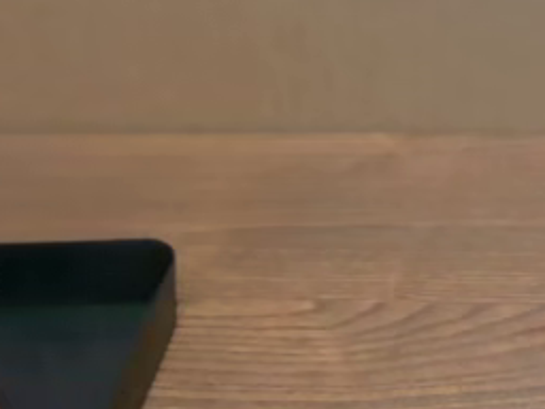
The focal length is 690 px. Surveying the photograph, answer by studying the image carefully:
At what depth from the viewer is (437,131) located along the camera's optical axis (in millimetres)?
605

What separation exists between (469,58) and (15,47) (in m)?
0.409

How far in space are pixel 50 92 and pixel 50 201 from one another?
6.40 inches

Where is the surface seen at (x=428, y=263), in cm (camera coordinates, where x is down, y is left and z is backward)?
(3.7, -9.9, -42.7)

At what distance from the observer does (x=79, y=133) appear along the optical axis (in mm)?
704

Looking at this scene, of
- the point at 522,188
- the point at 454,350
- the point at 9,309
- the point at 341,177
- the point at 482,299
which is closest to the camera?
the point at 454,350

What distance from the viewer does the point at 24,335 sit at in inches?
16.17

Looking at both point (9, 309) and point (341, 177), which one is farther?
point (341, 177)

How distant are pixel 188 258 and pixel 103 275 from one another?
2.58 inches

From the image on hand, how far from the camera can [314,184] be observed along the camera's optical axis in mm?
540

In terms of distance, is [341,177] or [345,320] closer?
[345,320]

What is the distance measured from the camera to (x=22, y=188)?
0.596 m

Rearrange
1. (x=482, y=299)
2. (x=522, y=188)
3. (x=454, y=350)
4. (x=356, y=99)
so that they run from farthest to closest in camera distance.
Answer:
(x=356, y=99), (x=522, y=188), (x=482, y=299), (x=454, y=350)

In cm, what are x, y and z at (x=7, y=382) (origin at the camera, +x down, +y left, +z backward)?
(9.1, 13.2, -37.8)

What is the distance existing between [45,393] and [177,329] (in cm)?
7.4

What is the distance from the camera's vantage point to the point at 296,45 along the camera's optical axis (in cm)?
60.6

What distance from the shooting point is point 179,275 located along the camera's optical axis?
1.475ft

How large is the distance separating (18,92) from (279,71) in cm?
25.5

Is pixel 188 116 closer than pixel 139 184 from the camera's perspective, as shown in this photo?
No

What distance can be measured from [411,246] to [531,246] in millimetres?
77

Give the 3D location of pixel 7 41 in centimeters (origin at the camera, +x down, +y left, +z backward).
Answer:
(-14.6, 23.4, -67.8)

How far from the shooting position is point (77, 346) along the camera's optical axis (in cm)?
39.6

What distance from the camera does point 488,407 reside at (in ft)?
1.025
